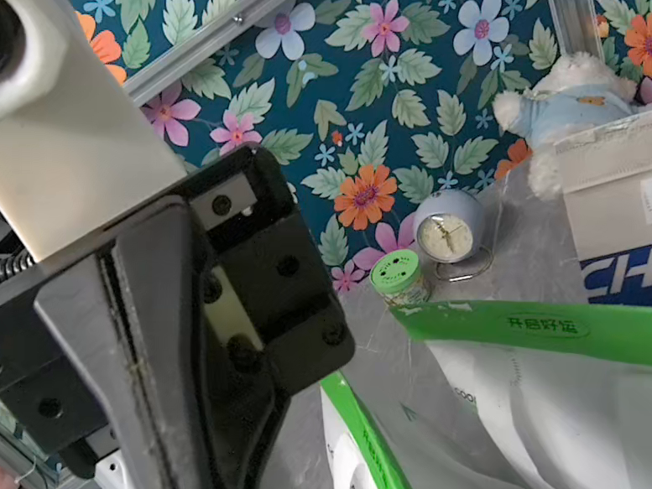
**Is point (117, 273) farther from the camera than point (352, 13), or is it the other way around? Reply in plain English.**
Farther: point (352, 13)

**Is point (132, 122) farther from the camera than point (367, 85), or is it the other way around? Reply in plain English.**
Farther: point (367, 85)

**Is point (499, 15) farther from the camera than point (526, 283), or is it the other way around? Reply in plain English.**
Farther: point (499, 15)

**Quick check: how far is point (352, 13) from point (499, 15) in millimetres? Reply in plain English.**
Straight line: 218 millimetres.

